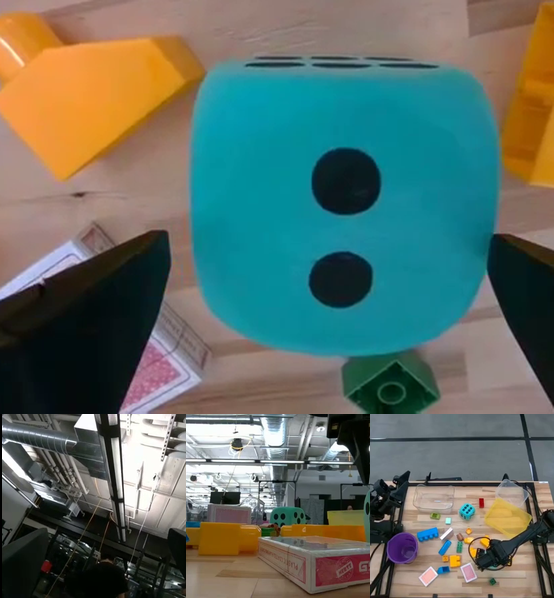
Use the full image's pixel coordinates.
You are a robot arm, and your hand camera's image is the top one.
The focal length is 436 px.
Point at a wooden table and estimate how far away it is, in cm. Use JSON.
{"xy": [398, 0], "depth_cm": 16.5}
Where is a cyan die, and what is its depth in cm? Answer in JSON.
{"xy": [344, 219], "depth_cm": 10.9}
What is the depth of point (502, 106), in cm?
17.7
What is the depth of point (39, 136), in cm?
15.5
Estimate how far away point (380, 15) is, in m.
0.17
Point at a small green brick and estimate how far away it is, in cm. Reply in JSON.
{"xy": [391, 385], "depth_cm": 20.5}
